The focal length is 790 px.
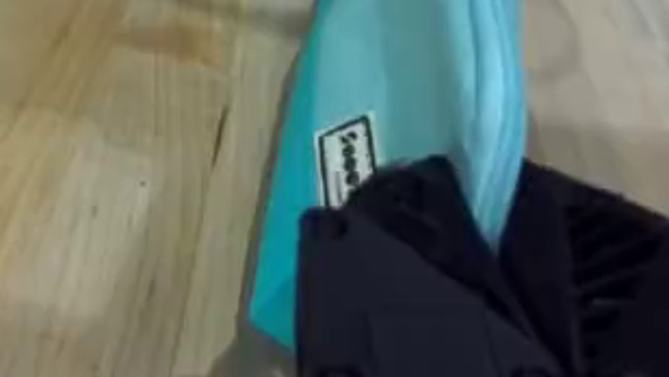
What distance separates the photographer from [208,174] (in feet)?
0.873

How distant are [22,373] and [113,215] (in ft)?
0.187

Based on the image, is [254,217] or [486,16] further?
[254,217]

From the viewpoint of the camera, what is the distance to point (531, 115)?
0.353 metres

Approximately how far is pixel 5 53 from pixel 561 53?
0.263 m

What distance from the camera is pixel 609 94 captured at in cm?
38.6

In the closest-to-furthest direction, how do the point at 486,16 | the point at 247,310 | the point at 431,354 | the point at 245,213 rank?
the point at 431,354, the point at 486,16, the point at 247,310, the point at 245,213

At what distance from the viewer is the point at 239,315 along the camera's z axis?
237 millimetres

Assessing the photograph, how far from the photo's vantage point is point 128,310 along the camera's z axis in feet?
0.735

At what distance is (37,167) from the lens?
0.800 ft

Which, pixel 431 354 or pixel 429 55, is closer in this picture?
pixel 431 354

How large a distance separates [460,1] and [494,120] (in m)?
0.042

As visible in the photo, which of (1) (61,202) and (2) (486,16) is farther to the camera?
(1) (61,202)

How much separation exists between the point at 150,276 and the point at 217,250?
2.4cm

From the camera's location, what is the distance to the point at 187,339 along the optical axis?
0.740ft

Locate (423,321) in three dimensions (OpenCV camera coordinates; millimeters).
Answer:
(13, 20, 121)

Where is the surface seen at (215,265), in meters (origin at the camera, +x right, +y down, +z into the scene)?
(-0.037, 0.024, 0.245)

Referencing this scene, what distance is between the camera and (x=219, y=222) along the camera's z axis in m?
0.256

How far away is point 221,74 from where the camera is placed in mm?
300

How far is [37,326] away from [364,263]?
0.383ft

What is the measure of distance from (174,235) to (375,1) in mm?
98

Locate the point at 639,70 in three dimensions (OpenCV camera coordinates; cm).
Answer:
(15.6, -6.1, 41.1)

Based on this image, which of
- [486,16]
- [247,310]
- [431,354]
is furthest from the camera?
[247,310]
